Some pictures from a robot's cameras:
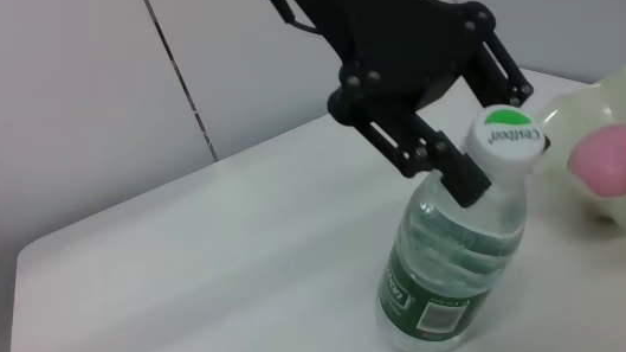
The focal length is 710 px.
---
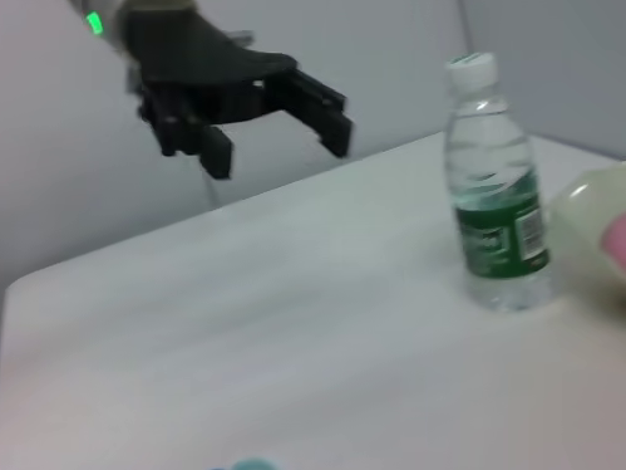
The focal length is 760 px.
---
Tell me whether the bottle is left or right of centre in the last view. Right
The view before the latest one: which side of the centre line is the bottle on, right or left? Right
